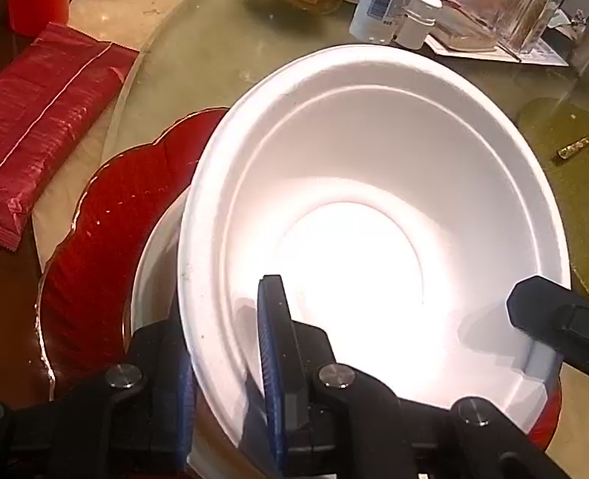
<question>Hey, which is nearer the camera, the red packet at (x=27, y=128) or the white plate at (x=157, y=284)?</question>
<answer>The white plate</answer>
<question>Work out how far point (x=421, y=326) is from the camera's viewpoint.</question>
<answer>161 mm</answer>
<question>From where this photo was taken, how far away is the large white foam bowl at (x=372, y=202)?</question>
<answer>162 mm</answer>
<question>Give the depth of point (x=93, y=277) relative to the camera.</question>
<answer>129 mm</answer>
